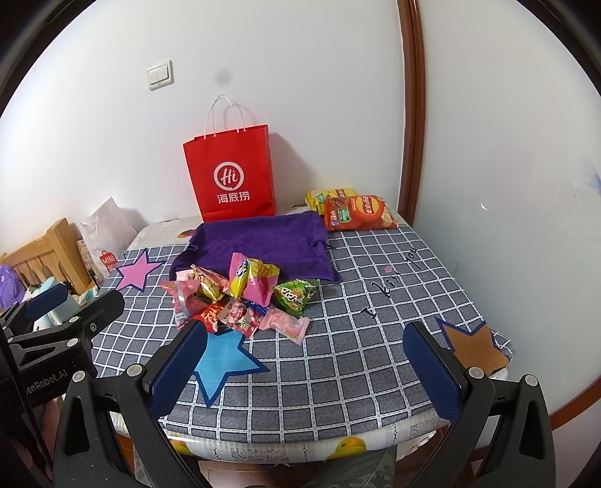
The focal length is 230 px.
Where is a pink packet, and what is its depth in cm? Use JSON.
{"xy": [286, 324], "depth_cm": 36.5}
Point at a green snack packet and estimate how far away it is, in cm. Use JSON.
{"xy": [293, 294], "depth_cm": 39.2}
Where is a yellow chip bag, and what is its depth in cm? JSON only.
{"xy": [316, 199], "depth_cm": 66.8}
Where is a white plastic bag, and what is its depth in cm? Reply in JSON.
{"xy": [107, 232], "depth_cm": 57.3}
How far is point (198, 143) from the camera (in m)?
0.510
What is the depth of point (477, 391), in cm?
5.0
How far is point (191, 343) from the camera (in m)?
0.088
